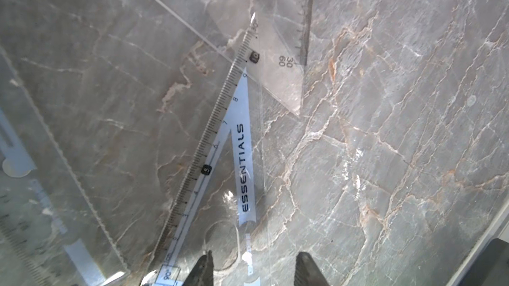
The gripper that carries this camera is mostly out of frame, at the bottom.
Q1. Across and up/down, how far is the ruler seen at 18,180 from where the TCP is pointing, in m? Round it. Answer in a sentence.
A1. The sideways and vertical offset from the gripper's axis to the ruler seen at 18,180 is 0.08 m left and 0.04 m up.

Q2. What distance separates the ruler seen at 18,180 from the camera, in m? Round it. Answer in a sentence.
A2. The distance between the camera and the ruler seen at 18,180 comes out to 0.08 m.

